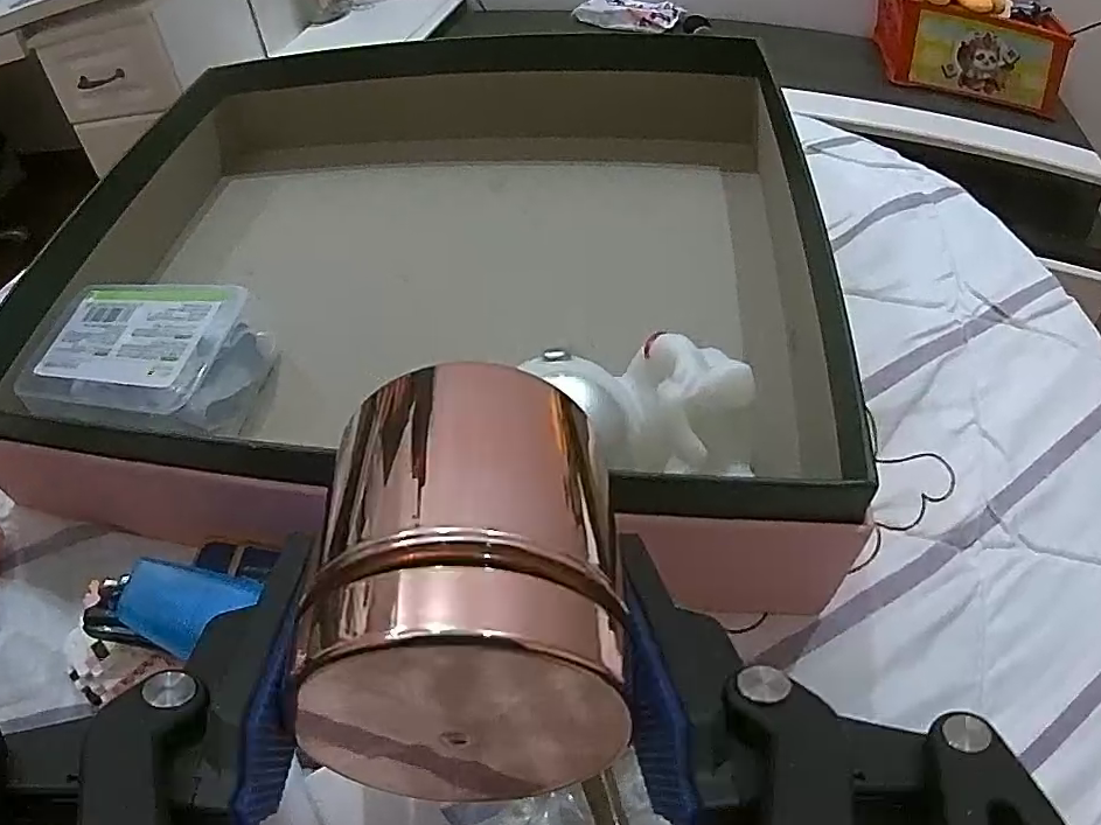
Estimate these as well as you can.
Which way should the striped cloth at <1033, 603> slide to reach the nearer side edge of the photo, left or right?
Right
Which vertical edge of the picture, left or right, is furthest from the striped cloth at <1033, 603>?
Left
